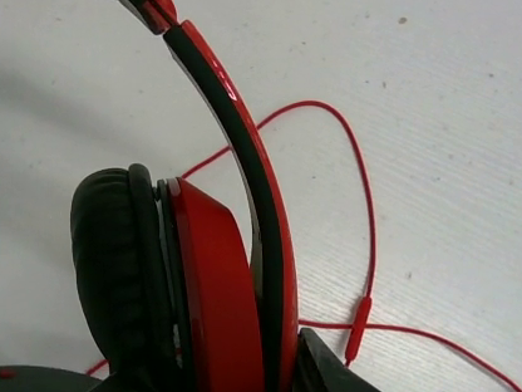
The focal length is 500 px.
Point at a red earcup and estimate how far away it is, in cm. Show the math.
Position in the image: (222, 305)
Edges: (192, 341), (259, 334)
Apparent span = √((259 − 192)² + (341 − 334)²) = 67 px
True span ≈ 1.5 cm
Depth = focal length × true span ÷ apparent span = 500 × 1.5 ÷ 67 = 11.2 cm
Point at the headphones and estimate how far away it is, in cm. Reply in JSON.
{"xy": [188, 318], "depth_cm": 10.5}
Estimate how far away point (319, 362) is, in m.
0.109
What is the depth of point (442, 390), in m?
0.321
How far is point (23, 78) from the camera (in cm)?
33.3
